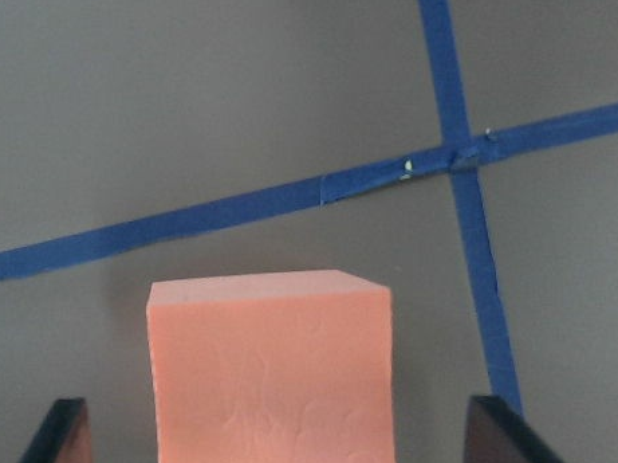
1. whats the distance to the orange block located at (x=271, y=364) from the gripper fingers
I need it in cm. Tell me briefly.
Straight-line range from the fingertips to the orange block located at (x=271, y=364): 1.3 cm.
